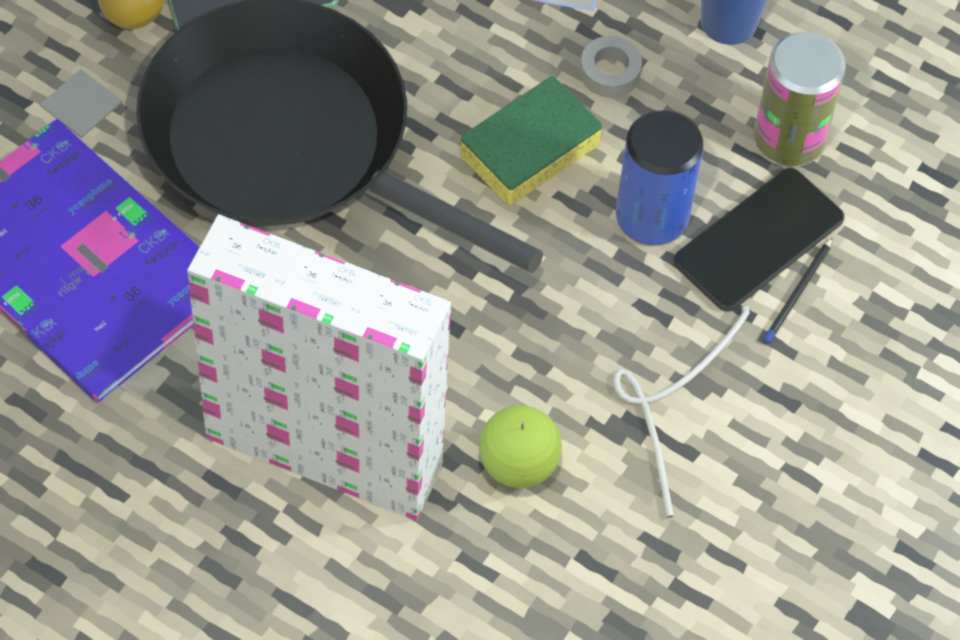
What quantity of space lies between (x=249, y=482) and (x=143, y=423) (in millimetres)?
106

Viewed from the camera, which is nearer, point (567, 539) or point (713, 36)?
point (567, 539)

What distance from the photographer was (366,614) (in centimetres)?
219.6

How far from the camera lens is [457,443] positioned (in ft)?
7.47

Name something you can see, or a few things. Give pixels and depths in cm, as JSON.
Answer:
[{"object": "pan", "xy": [288, 120], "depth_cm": 243.0}]

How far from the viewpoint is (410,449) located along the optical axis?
213.3 cm

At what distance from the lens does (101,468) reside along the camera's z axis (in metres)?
2.25

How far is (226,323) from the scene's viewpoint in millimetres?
2079

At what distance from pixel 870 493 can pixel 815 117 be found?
13.31 inches

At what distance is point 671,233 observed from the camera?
7.766ft

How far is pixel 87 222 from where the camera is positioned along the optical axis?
2.36m

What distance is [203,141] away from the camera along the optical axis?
2415 mm

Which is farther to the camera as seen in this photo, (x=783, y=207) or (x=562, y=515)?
(x=783, y=207)

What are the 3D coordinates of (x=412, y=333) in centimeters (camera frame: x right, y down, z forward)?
(-5.0, 1.0, 201.0)

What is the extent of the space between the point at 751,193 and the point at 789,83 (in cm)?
12.8

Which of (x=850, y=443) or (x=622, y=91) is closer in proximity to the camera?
(x=850, y=443)

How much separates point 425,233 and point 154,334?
25.8 cm

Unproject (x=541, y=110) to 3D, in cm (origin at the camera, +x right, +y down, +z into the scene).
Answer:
(5.5, -18.7, 241.2)
